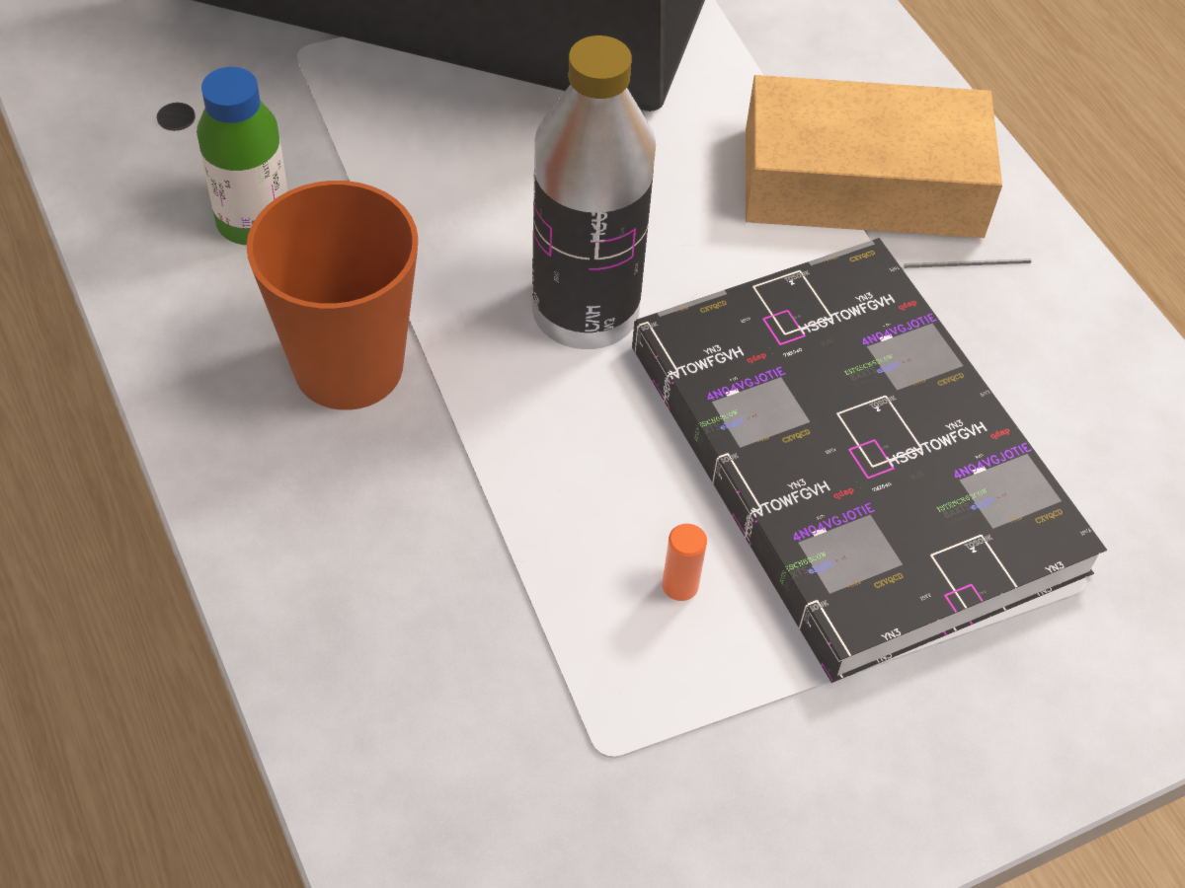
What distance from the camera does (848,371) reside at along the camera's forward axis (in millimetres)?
915

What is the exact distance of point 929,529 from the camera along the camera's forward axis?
85.9 centimetres

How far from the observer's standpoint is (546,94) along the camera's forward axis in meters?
1.063

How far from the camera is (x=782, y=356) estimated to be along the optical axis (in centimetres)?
91.9

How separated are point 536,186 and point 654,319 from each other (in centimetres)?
10.8

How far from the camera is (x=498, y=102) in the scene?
3.469 feet

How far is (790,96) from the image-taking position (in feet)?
3.294

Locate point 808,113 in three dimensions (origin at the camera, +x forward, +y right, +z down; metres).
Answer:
(0.996, 0.127, -0.195)

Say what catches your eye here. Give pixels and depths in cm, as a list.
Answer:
- bottle [239,151]: 92.4 cm
- cylinder [683,561]: 82.5 cm

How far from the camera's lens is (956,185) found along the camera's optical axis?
97.2cm

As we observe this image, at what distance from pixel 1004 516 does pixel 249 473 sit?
0.394 metres

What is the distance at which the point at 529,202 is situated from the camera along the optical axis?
1.009 m

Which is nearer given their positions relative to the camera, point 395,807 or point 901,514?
point 395,807

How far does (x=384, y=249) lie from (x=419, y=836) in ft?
1.016

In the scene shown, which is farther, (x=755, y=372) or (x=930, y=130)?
(x=930, y=130)

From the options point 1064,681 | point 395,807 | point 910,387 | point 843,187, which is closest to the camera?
point 395,807

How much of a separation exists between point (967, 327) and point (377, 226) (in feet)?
1.121

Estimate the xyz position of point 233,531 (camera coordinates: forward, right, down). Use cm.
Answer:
(87.3, -18.5, 4.5)
